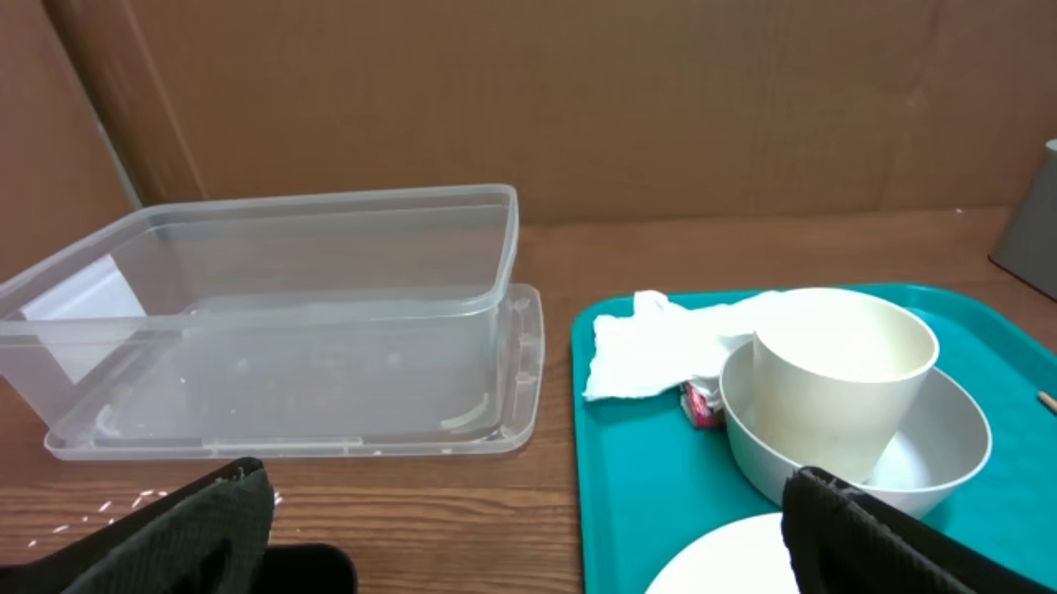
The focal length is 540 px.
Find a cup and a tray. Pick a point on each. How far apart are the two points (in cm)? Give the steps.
Cup: pixel (846, 352), depth ≈ 26.6 cm
Tray: pixel (666, 489), depth ≈ 28.8 cm
Difference in the image plane ≈ 11.4 cm
Depth difference = 28.8 - 26.6 = 2.2 cm
Total distance = sqrt(difference in the image plane^2 + depth difference^2) = sqrt(11.4^2 + 2.2^2) = 11.6 cm
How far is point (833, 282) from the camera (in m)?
0.461
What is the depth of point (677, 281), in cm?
48.3
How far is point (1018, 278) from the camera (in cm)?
44.4
